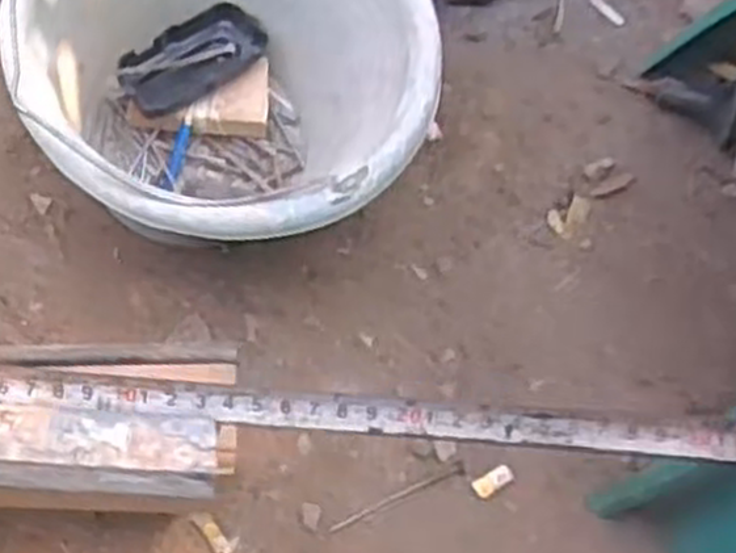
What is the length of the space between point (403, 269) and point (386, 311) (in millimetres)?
33

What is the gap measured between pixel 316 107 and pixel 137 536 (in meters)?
0.310

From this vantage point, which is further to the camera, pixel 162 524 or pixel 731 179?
pixel 731 179

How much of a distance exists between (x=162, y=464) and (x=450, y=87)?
518 mm

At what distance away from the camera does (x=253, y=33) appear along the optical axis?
28.38 inches

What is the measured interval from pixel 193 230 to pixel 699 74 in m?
0.456

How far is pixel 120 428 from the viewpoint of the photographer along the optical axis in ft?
1.159

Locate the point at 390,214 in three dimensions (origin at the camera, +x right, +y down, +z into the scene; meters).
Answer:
(0.013, -0.044, 0.750)

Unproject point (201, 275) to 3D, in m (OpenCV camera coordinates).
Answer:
(-0.114, 0.000, 0.705)

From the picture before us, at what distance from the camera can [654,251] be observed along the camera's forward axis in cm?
78.7

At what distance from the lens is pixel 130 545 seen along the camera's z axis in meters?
0.633

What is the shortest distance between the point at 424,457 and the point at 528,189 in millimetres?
211

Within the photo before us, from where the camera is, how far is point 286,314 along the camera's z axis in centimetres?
70.9

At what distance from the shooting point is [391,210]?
0.751 meters

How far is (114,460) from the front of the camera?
13.70 inches

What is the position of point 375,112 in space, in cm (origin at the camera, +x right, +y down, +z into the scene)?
(0.3, -10.1, 64.8)

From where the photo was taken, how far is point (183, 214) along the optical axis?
54.9 centimetres

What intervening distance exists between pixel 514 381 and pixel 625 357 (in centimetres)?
7.7

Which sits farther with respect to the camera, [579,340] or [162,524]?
[579,340]

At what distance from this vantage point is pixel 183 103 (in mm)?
688
